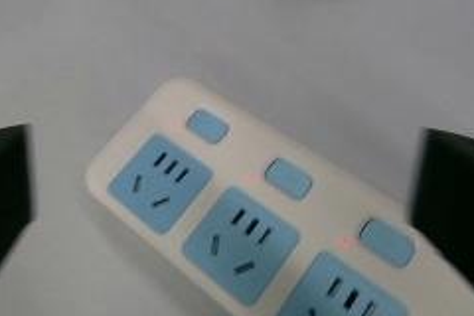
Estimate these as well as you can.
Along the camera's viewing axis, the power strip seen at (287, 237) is 16.0cm out.
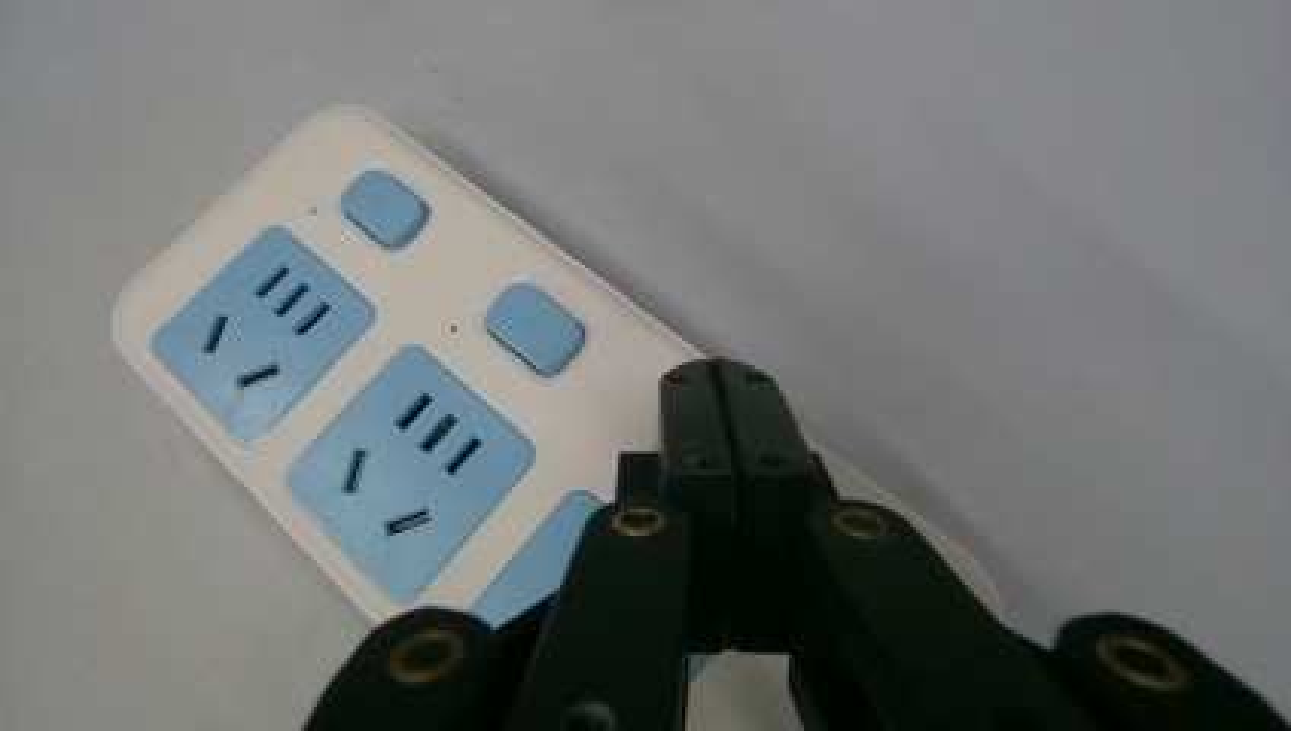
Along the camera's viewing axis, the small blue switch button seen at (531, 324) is 11.8cm out.
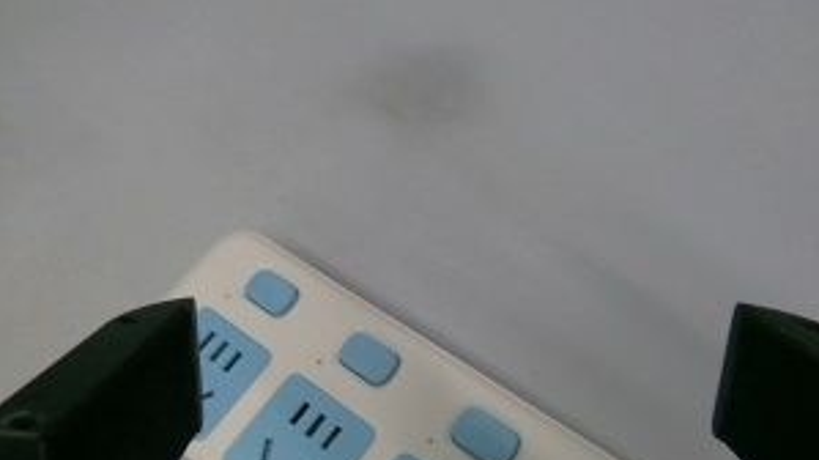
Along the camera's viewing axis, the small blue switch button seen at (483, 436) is 16.2cm out.
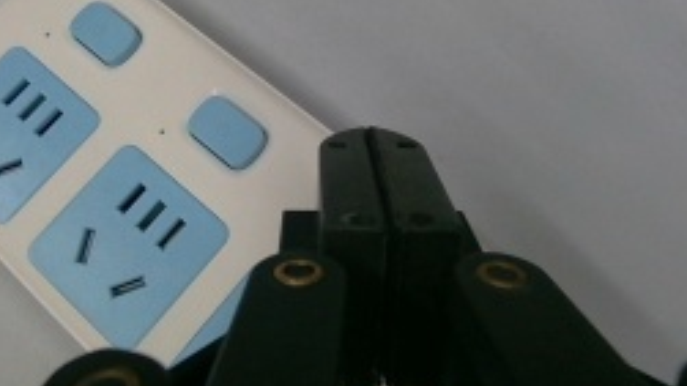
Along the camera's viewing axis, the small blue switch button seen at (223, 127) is 13.4cm out.
